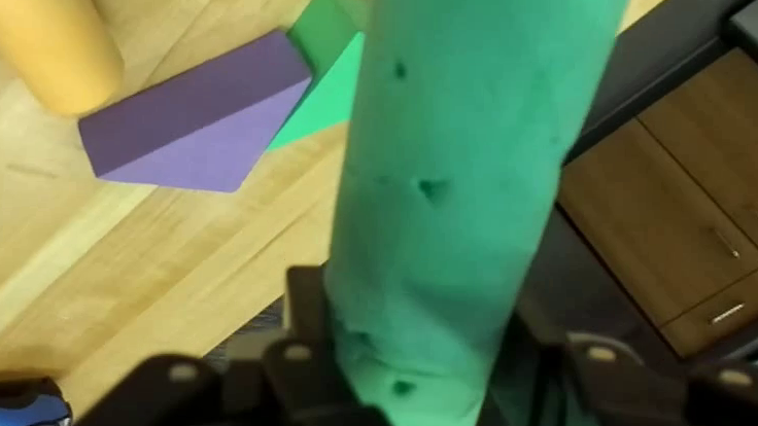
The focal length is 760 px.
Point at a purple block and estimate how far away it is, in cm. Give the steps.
Pixel: (183, 136)
Endpoints: (104, 178), (306, 87)
Size in the image = √((306 - 104)² + (178 - 87)²) = 222 px
True size ≈ 9.6 cm
Distance from the camera = focal length × true size / size in the image = 760 × 9.6 / 222 = 32.9 cm
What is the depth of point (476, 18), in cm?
10.1
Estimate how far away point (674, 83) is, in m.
2.292
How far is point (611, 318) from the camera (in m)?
2.473
